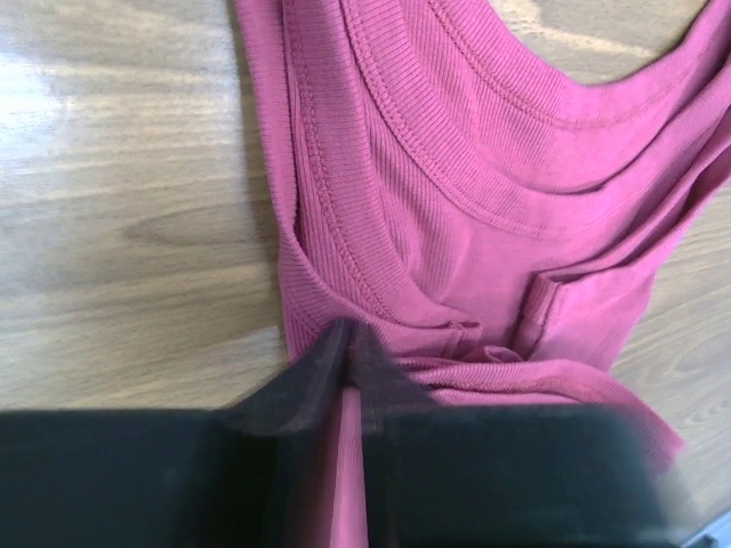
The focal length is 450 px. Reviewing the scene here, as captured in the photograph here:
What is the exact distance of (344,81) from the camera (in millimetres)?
125

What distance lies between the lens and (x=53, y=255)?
0.397 feet

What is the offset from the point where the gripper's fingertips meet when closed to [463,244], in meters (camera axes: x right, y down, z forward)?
(0.043, -0.030, 0.027)

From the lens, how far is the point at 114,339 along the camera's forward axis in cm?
13.6

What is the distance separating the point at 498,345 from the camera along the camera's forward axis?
8.09 inches

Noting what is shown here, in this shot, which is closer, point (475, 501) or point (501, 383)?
point (475, 501)

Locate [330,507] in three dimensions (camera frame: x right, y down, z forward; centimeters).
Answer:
(-0.7, 4.0, 7.8)

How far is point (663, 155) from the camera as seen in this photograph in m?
0.21

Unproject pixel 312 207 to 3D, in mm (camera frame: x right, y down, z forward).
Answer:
(-18, -23, 139)

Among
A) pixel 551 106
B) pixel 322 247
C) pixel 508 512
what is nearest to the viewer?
pixel 508 512

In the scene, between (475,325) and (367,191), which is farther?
(475,325)

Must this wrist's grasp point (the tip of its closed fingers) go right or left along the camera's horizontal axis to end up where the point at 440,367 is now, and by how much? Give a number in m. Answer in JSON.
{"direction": "right", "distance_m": 0.033}

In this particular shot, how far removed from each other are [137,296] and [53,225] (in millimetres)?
29

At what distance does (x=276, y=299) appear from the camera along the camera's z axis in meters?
0.16

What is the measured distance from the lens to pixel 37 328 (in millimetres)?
126

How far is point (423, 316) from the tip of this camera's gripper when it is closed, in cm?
3.6

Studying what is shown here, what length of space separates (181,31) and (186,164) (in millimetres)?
34

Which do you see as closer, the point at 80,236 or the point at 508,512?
the point at 508,512

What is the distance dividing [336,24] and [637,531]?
12.8 centimetres

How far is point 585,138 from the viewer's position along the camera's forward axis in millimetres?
189

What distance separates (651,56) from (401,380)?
0.639 ft

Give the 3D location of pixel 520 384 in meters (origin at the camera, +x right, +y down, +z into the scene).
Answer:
(0.063, 0.043, 0.184)

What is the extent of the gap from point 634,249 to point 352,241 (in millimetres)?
156

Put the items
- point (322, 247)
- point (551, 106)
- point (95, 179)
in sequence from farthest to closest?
point (551, 106) > point (322, 247) > point (95, 179)

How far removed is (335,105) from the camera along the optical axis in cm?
12.8

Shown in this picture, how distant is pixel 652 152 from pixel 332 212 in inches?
6.56

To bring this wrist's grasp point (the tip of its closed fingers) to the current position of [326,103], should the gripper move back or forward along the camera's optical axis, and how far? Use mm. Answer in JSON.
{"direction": "back", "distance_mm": 21}
